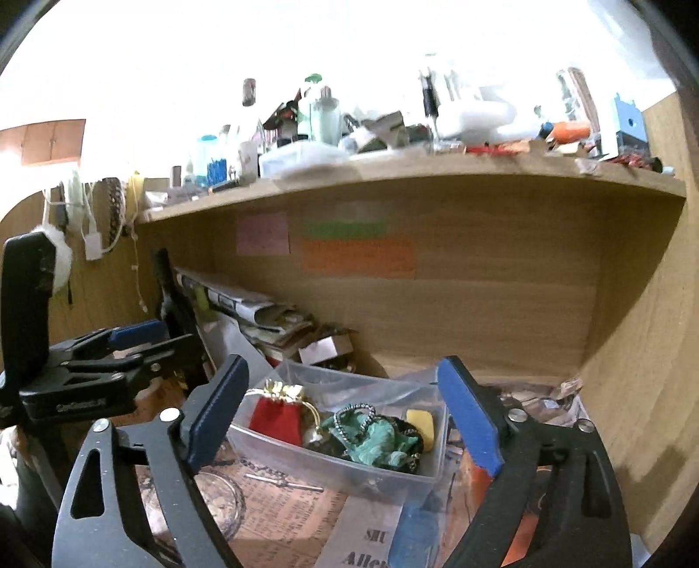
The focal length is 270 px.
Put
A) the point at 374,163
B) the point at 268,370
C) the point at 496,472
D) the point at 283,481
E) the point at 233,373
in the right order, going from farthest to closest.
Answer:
the point at 268,370, the point at 283,481, the point at 374,163, the point at 233,373, the point at 496,472

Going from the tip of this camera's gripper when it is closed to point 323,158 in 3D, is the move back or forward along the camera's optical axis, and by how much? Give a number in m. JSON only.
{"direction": "forward", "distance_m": 0.056}

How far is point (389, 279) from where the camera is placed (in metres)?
0.410

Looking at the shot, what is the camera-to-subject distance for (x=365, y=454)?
0.207 m

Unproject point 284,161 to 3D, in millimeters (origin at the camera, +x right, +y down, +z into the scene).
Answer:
(-46, -99, 186)

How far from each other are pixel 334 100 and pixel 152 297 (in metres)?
0.442

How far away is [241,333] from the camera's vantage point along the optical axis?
0.406 metres

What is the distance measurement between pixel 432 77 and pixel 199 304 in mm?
494

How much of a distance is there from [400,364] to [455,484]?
0.764 ft

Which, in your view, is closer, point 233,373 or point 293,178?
point 233,373

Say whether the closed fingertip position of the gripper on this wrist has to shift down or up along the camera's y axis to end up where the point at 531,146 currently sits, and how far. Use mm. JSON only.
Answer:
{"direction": "up", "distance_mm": 133}

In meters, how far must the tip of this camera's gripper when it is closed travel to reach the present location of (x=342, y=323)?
0.335

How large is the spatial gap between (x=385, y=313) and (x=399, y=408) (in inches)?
5.95

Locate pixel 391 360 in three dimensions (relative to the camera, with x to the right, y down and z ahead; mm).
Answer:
(80, 119, 444)

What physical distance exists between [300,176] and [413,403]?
12.57 inches

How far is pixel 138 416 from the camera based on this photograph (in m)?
0.314

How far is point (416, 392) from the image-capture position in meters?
0.336

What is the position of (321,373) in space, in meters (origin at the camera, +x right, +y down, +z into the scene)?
(-0.033, 0.120, 0.375)

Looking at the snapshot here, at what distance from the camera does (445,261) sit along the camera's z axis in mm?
366

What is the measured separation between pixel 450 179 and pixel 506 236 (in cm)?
19.2

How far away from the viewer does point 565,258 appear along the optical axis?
282mm

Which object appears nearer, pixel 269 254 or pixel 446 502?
pixel 446 502

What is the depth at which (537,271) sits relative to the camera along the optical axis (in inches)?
12.14

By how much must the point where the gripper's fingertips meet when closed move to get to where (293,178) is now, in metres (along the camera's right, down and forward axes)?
(-0.043, -0.129, 0.077)

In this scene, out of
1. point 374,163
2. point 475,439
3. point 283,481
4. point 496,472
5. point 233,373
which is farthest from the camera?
point 283,481

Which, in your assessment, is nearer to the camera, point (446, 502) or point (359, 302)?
point (446, 502)

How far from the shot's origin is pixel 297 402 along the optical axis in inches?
11.52
